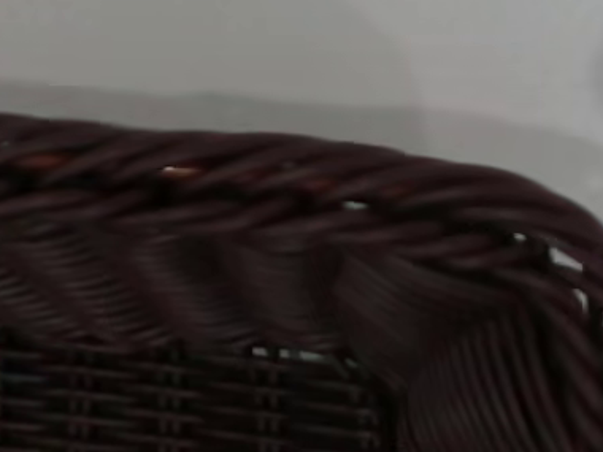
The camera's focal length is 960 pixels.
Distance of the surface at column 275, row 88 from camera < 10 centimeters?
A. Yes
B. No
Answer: B
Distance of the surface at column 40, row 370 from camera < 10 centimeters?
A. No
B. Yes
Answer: A
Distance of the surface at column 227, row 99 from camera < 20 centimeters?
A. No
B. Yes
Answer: A
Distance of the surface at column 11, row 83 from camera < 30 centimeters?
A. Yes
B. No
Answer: A
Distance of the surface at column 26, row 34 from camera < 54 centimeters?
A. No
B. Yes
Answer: B
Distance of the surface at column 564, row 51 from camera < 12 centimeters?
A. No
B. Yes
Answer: A
